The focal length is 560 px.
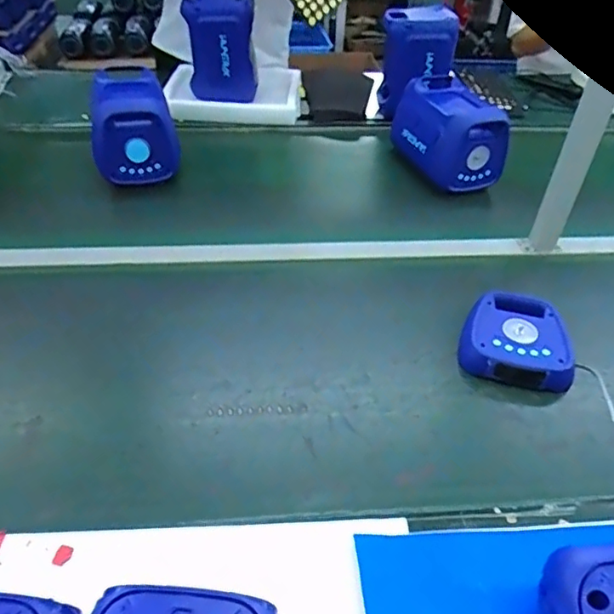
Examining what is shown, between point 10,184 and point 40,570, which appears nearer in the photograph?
point 40,570

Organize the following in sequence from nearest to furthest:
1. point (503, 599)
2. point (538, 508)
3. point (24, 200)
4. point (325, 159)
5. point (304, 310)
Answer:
point (503, 599) < point (538, 508) < point (304, 310) < point (24, 200) < point (325, 159)

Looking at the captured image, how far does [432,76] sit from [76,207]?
32.06 inches

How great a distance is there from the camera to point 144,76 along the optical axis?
1.06 m

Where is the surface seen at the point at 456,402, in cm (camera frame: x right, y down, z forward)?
(21.1, 13.5, 78.9)

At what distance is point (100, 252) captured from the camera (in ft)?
3.21

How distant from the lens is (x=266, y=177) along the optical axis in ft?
4.34

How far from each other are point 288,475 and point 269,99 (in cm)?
95.2

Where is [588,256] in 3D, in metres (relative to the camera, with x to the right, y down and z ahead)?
(0.523, -0.094, 1.038)

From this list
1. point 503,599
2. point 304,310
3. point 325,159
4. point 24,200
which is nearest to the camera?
point 503,599

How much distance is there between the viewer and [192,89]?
4.294ft

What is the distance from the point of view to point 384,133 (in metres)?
1.33

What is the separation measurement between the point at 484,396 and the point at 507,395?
0.108ft

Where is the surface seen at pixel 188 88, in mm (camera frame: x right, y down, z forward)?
(-286, -528, 1348)

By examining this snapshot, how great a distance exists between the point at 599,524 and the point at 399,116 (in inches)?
34.04

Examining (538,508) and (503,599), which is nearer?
(503,599)

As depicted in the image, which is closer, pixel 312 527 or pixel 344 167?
pixel 312 527

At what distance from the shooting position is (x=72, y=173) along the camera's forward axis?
1142mm

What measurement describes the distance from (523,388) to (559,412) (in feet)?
0.18

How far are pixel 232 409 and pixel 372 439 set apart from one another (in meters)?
0.19

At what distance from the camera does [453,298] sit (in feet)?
3.30

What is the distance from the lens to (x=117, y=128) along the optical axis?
3.379ft

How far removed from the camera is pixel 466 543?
24.67 inches
